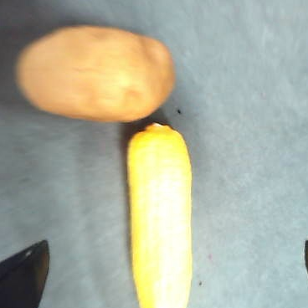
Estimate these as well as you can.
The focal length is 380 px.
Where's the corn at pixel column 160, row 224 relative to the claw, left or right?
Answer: Left.
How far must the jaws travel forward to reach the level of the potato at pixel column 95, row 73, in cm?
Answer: About 11.1 centimetres.
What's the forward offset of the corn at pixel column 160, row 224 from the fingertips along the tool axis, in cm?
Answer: I'd say 9.8 centimetres.
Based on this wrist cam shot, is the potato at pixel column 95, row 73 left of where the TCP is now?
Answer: Yes
